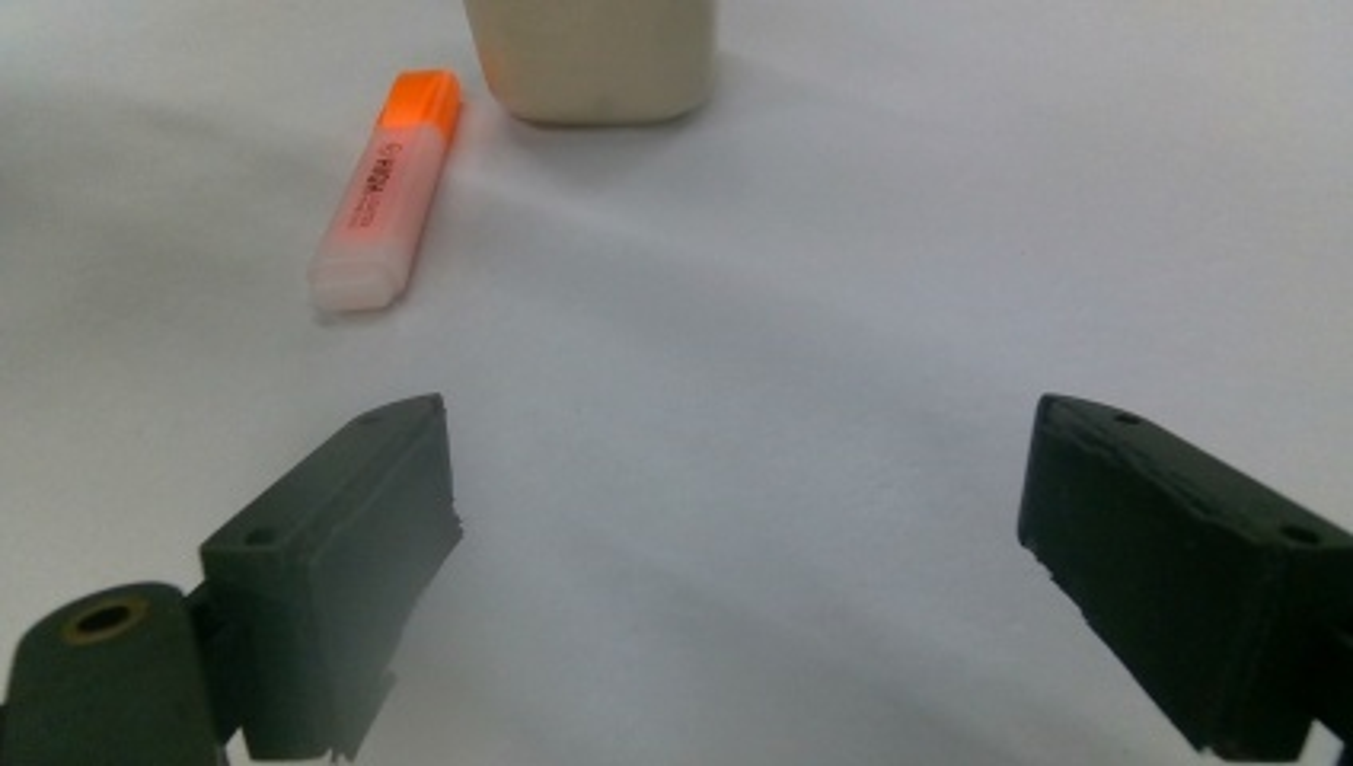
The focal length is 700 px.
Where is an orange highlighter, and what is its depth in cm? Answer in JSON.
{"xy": [368, 247], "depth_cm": 18.6}
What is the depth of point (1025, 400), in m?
0.160
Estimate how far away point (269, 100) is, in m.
0.275
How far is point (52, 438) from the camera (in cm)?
16.8
